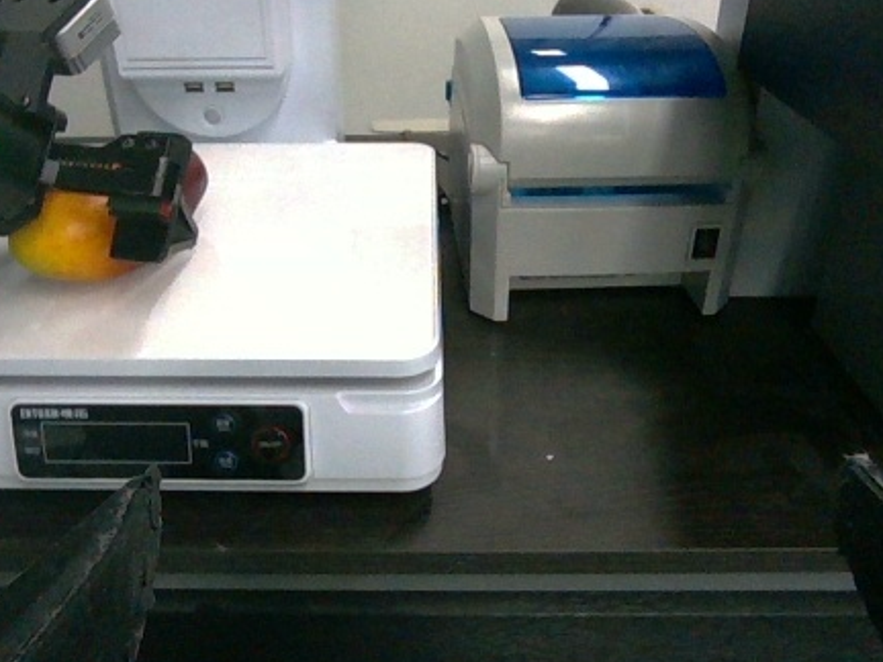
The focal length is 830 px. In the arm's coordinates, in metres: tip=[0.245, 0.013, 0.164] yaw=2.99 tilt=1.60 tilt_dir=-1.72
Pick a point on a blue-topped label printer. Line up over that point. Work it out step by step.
Blue-topped label printer: at (601, 152)
Where the gripper would land: below the image
Error right in the image ≈ 0.100 m
Error up in the image ≈ 0.408 m
Image right, in the arm's axes = (cos(yaw), sin(yaw)) = (cos(2.99), sin(2.99)) = (-0.989, 0.151)
Image up, in the arm's axes = (-sin(yaw), cos(yaw)) = (-0.151, -0.989)
Move = error right · image right + error up · image up = 0.100 · (-0.989, 0.151) + 0.408 · (-0.151, -0.989) = (-0.161, -0.388) m
Goal = tip + move = (0.245, 0.013) + (-0.161, -0.388) = (0.084, -0.375) m
Distance to move = √((-0.161)² + (-0.388)²) = 0.420 m
Lined up before the move (within 0.02 m)? 0.420 ≥ 0.02, so no
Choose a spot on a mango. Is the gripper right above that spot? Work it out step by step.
Mango: at (68, 240)
Where the gripper would land: below the image
Error right in the image ≈ -0.173 m
Error up in the image ≈ 0.271 m
Image right, in the arm's axes = (cos(yaw), sin(yaw)) = (cos(2.99), sin(2.99)) = (-0.989, 0.151)
Image up, in the arm's axes = (-sin(yaw), cos(yaw)) = (-0.151, -0.989)
Move = error right · image right + error up · image up = -0.173 · (-0.989, 0.151) + 0.271 · (-0.151, -0.989) = (0.130, -0.294) m
Goal = tip + move = (0.245, 0.013) + (0.130, -0.294) = (0.375, -0.281) m
Distance to move = √(0.130² + (-0.294)²) = 0.321 m
Lined up (within 0.02 m)? 0.321 ≥ 0.02, so no
